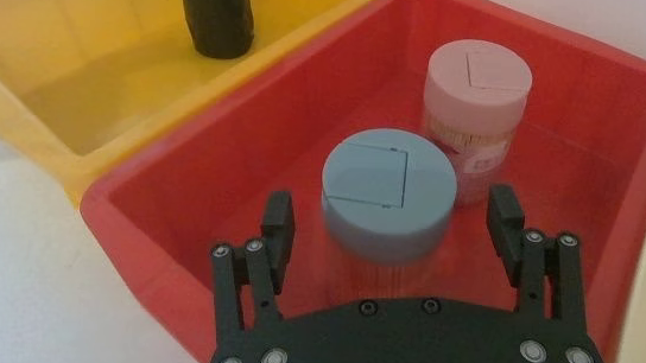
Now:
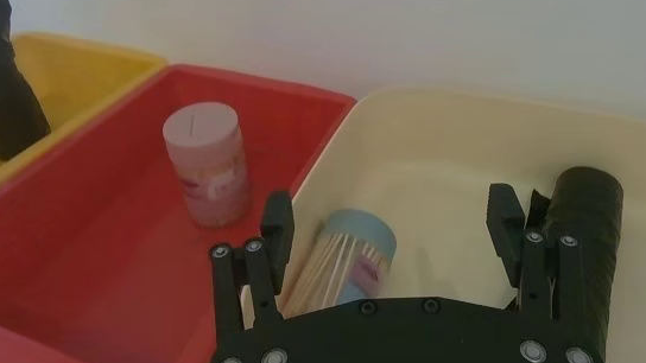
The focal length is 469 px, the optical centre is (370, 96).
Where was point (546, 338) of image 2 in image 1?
on the gripper
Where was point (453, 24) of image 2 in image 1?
out of view
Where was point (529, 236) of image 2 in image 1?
on the gripper
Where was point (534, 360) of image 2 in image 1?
on the gripper
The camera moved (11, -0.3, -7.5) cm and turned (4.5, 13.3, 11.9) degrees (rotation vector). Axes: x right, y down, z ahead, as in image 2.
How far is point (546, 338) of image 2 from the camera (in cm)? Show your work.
In image 1: it moves with the camera, so can't triangulate
Estimated depth ≈ 10.5 cm
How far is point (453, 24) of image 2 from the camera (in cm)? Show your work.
In image 1: out of view, so can't triangulate
Estimated depth ≈ 38.4 cm
